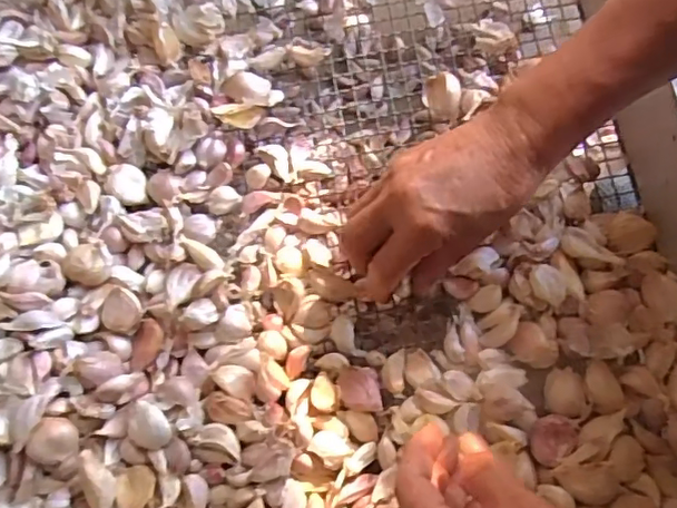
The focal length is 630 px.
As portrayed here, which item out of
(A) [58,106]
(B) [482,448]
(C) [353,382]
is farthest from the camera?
(A) [58,106]

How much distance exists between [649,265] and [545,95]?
0.148 metres

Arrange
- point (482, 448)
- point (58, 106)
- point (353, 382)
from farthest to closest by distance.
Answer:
point (58, 106) > point (353, 382) > point (482, 448)

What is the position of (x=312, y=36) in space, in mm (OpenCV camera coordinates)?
(-23, -195, 568)

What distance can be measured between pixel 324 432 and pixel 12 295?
219 millimetres

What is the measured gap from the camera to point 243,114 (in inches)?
18.52

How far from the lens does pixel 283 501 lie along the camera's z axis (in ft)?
1.317

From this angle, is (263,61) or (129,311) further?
(263,61)

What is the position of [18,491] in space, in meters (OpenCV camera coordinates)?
(-0.198, 0.147, 0.399)

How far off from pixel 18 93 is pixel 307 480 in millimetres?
336

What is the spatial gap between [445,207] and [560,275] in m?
0.103

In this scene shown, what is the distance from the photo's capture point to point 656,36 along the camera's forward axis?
323 millimetres

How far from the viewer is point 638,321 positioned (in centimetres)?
40.3

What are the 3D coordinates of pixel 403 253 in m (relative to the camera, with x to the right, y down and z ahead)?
(0.039, 0.000, 0.371)

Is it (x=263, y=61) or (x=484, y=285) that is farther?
(x=263, y=61)

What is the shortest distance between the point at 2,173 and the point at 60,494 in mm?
217

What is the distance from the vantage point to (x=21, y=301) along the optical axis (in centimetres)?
41.6

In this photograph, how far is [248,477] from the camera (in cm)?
40.3

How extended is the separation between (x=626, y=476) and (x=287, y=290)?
0.799ft

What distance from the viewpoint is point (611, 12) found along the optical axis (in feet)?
1.112

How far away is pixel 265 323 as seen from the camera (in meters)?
0.439

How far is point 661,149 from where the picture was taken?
0.403m

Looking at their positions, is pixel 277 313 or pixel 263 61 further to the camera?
pixel 263 61
